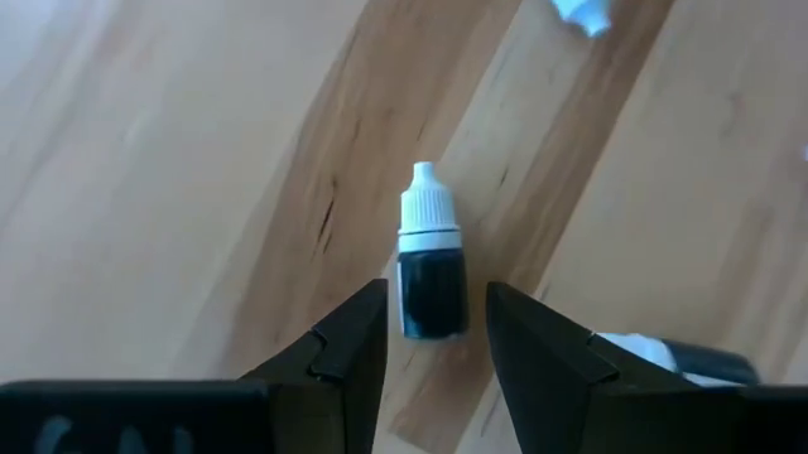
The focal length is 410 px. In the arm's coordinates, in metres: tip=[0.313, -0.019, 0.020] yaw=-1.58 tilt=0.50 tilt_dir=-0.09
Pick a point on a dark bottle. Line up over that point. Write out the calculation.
Dark bottle: pixel (433, 304)
Going straight down, the gripper lands at: (442, 302)
Gap right in the picture ≈ -0.003 m
Gap up in the picture ≈ 0.000 m
Picture right, in the arm's axes = (cos(yaw), sin(yaw)) = (cos(-1.58), sin(-1.58)) = (-0.009, -1.000)
Picture up, in the arm's axes = (-sin(yaw), cos(yaw)) = (1.000, -0.009)
Move = gap right · picture right + gap up · picture up = -0.003 · (-0.009, -1.000) + 0.000 · (1.000, -0.009) = (0.000, 0.003) m
New position = tip + move = (0.313, -0.019) + (0.000, 0.003) = (0.313, -0.016) m
Length of the move = √(0.000² + 0.003²) = 0.003 m
Already lined up (within 0.02 m)? 0.003 < 0.02, so yes
